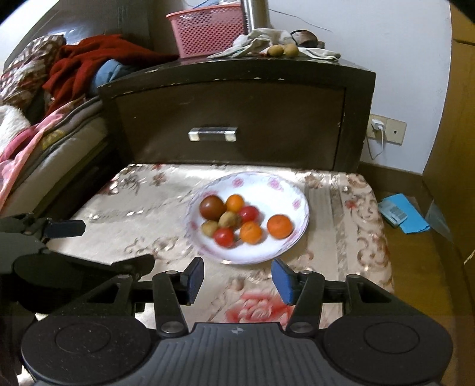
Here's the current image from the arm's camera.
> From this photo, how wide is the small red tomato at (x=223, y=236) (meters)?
~0.028 meters
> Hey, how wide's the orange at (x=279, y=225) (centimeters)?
~3.3 centimeters
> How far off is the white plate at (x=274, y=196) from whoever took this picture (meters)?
~0.351 meters
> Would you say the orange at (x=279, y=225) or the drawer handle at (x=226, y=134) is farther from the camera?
the drawer handle
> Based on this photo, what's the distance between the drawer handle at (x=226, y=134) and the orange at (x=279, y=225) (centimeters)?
~18.8 centimeters
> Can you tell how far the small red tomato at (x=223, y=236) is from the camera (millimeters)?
~290 millimeters
